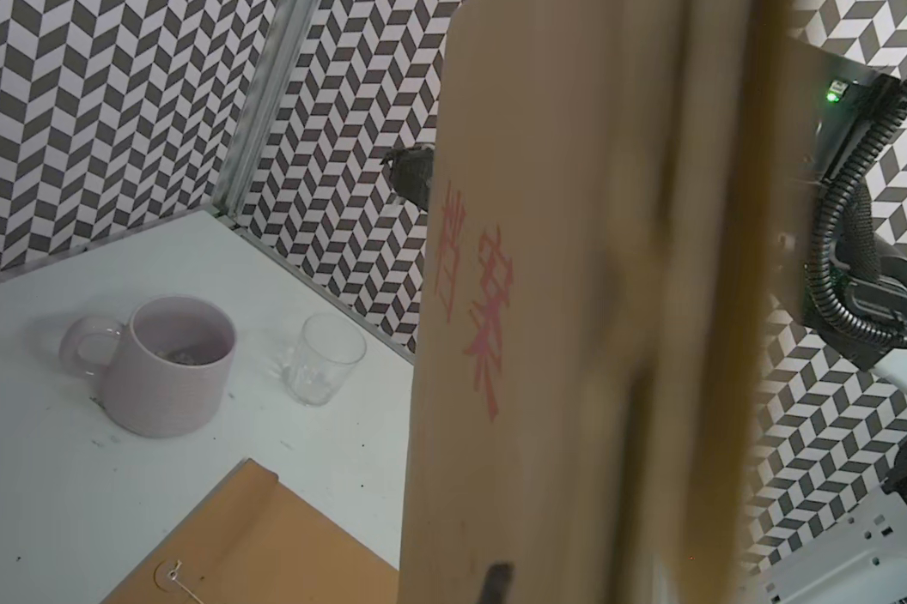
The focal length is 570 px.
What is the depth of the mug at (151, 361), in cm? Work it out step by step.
Actual span ≈ 11.4 cm
Endpoints: (138, 309), (171, 436)
Span in pixels = √((171 - 138)² + (436 - 309)²) = 131 px
Depth = focal length × actual span / span in pixels = 570 × 11.4 / 131 = 49.6 cm
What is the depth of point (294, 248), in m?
0.866
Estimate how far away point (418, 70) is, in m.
0.735
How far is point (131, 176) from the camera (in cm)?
67.1
